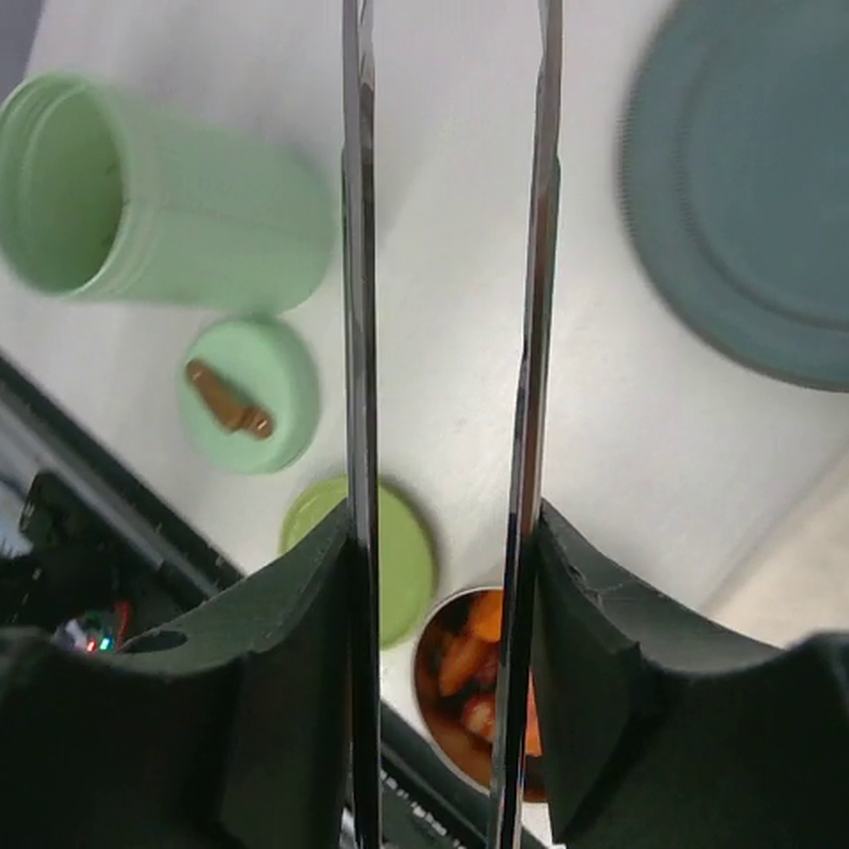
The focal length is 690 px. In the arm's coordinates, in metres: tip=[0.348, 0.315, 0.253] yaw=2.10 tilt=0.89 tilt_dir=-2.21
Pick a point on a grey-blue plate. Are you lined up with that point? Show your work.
Grey-blue plate: at (819, 149)
Spot straight below the gripper: (643, 422)
Gap right in the picture ≈ 0.078 m
Gap up in the picture ≈ 0.129 m
Picture right, in the arm's axes = (cos(yaw), sin(yaw)) = (cos(2.10), sin(2.10)) = (-0.505, 0.863)
Picture up, in the arm's axes = (-sin(yaw), cos(yaw)) = (-0.863, -0.505)
Move = gap right × picture right + gap up × picture up = 0.078 × (-0.505, 0.863) + 0.129 × (-0.863, -0.505) = (-0.151, 0.002) m
Target = tip + move = (0.348, 0.315) + (-0.151, 0.002) = (0.197, 0.317) m
Distance to move = √((-0.151)² + 0.002²) = 0.151 m
Lined up (within 0.02 m)? 0.151 ≥ 0.02, so no
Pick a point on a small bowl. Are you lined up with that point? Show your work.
Small bowl: at (458, 747)
Spot straight below the gripper: (643, 422)
Gap right in the picture ≈ -0.087 m
Gap up in the picture ≈ -0.178 m
Picture right, in the arm's axes = (cos(yaw), sin(yaw)) = (cos(2.10), sin(2.10)) = (-0.505, 0.863)
Picture up, in the arm's axes = (-sin(yaw), cos(yaw)) = (-0.863, -0.505)
Move = gap right × picture right + gap up × picture up = -0.087 × (-0.505, 0.863) + (-0.178) × (-0.863, -0.505) = (0.198, 0.015) m
Target = tip + move = (0.348, 0.315) + (0.198, 0.015) = (0.546, 0.330) m
Distance to move = √(0.198² + 0.015²) = 0.199 m
Lined up (within 0.02 m)? 0.199 ≥ 0.02, so no
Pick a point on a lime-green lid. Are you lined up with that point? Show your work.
Lime-green lid: at (259, 358)
Spot straight below the gripper: (643, 422)
Gap right in the picture ≈ -0.239 m
Gap up in the picture ≈ 0.035 m
Picture right, in the arm's axes = (cos(yaw), sin(yaw)) = (cos(2.10), sin(2.10)) = (-0.505, 0.863)
Picture up, in the arm's axes = (-sin(yaw), cos(yaw)) = (-0.863, -0.505)
Move = gap right × picture right + gap up × picture up = -0.239 × (-0.505, 0.863) + 0.035 × (-0.863, -0.505) = (0.090, -0.224) m
Target = tip + move = (0.348, 0.315) + (0.090, -0.224) = (0.438, 0.091) m
Distance to move = √(0.090² + (-0.224)²) = 0.241 m
Lined up (within 0.02 m)? 0.241 ≥ 0.02, so no
